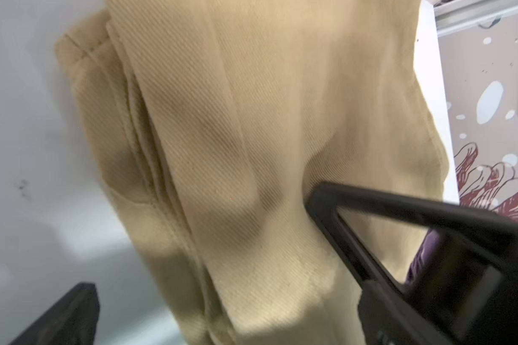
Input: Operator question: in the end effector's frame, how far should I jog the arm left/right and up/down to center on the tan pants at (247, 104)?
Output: Right: 0.6 cm; up: 4.7 cm.
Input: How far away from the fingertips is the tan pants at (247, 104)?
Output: 6.3 cm.
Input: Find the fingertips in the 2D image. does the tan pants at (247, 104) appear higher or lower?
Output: Higher.
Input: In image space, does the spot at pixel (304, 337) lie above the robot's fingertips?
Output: No.
